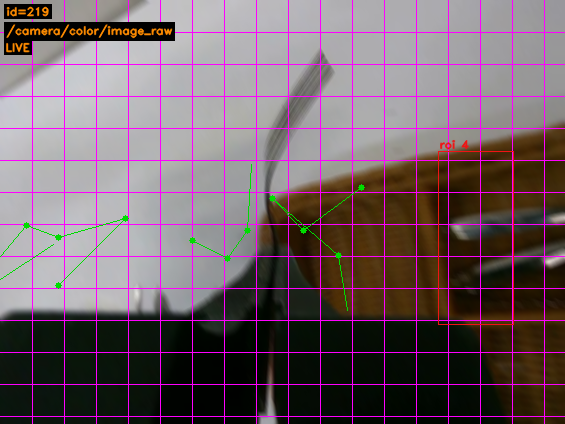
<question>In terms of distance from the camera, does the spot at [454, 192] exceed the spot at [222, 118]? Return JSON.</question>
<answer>{"value": false}</answer>
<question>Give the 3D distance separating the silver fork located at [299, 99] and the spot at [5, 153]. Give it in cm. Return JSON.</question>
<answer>{"value_cm": 54.7}</answer>
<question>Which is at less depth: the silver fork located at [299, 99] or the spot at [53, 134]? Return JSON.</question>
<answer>{"value": "silver fork located at [299, 99]"}</answer>
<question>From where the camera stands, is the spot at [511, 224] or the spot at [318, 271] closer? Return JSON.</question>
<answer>{"value": "spot at [511, 224]"}</answer>
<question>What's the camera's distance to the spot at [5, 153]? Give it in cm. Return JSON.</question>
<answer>{"value_cm": 57.8}</answer>
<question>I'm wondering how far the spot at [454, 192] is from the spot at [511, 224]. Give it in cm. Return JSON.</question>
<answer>{"value_cm": 4.4}</answer>
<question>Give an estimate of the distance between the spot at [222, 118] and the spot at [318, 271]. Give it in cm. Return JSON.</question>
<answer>{"value_cm": 19.5}</answer>
